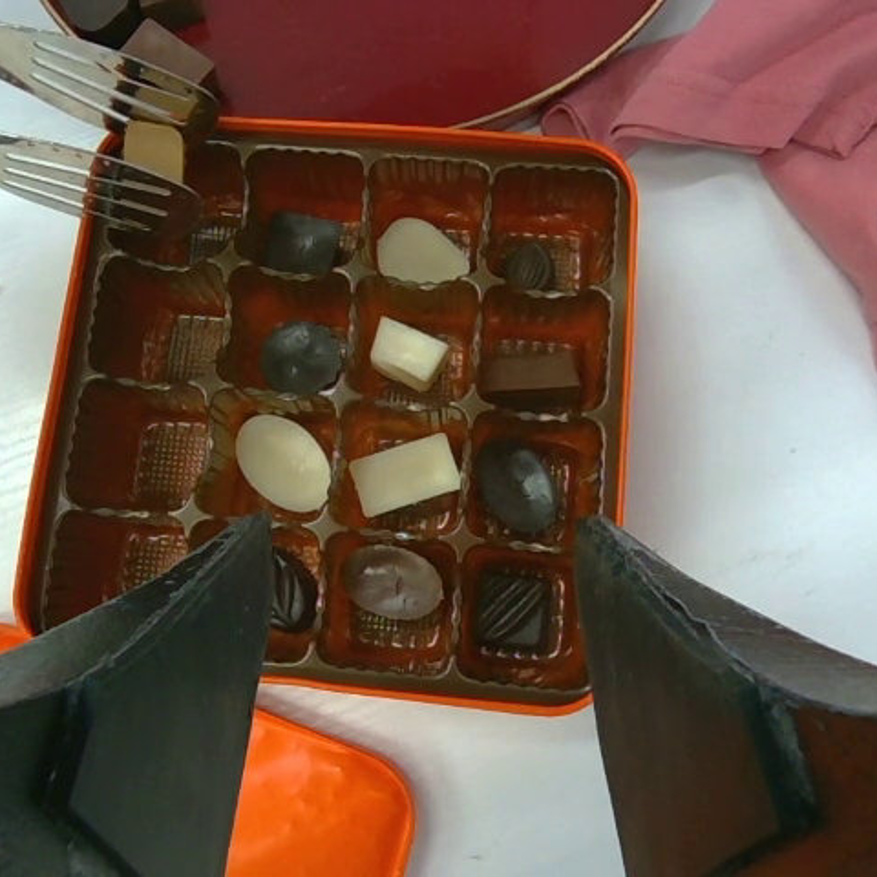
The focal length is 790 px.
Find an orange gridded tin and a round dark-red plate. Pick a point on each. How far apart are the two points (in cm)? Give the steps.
Orange gridded tin: at (178, 306), depth ~ 29.7 cm
Round dark-red plate: at (435, 63), depth ~ 32.4 cm
Gap in the image plane ~ 14.3 cm
Depth gap = 32.4 - 29.7 = 2.7 cm
Distance = sqrt(gap in the image plane**2 + depth gap**2) = sqrt(14.3**2 + 2.7**2) = 14.6 cm
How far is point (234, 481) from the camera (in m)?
0.276
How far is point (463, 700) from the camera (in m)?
0.234
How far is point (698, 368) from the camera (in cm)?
30.4
